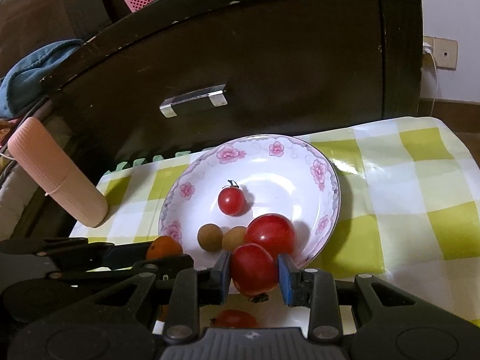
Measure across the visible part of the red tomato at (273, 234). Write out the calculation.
Actual span ≈ 4.1 cm
Opposite edges: (251, 221), (295, 247)
Apparent span = √((295 - 251)² + (247 - 221)²) = 51 px
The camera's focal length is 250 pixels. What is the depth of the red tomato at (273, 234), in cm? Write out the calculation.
Distance = focal length · actual span / apparent span = 250 · 4.1 / 51 = 20.1 cm
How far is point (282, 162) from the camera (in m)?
0.278
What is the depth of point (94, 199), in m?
0.314
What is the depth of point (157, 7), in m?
0.196
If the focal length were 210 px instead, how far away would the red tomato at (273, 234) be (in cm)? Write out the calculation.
Distance = focal length · actual span / apparent span = 210 · 4.1 / 51 = 16.9 cm
